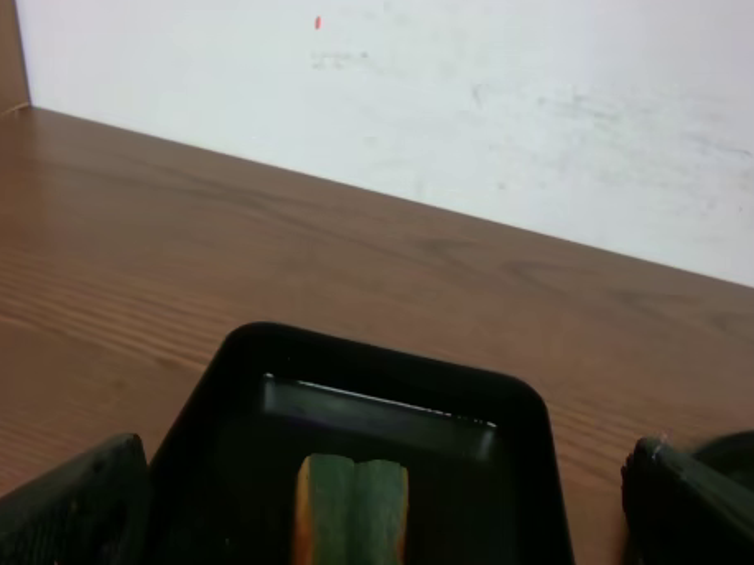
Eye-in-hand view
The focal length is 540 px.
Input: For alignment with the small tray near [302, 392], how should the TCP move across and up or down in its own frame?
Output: You'd move 52 millimeters left and 138 millimeters down.
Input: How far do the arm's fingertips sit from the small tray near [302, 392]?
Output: That's about 243 millimeters.
